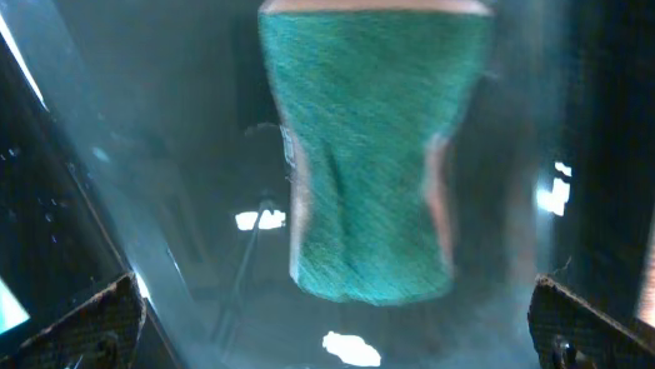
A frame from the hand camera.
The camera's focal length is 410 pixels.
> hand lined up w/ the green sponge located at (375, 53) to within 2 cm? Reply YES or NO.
NO
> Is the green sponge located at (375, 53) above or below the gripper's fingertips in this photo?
above
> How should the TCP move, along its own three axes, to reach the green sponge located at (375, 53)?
1.0 cm right, 5.1 cm up and 2.6 cm forward
